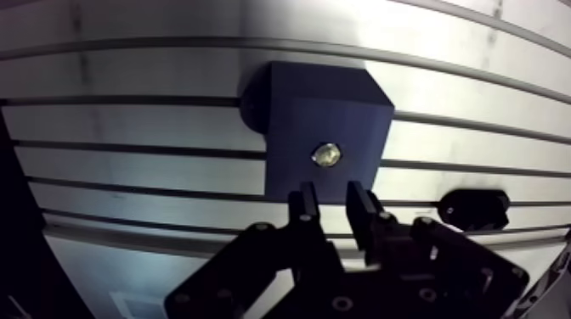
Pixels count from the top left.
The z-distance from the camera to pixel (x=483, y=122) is 27 cm.
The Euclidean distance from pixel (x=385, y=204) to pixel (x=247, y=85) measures 19 cm.
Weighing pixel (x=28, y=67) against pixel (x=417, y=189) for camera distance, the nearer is pixel (x=28, y=67).
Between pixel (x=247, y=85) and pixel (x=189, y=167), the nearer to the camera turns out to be pixel (x=247, y=85).
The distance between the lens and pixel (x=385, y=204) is 32 cm.
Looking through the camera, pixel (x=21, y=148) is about 28 cm away.
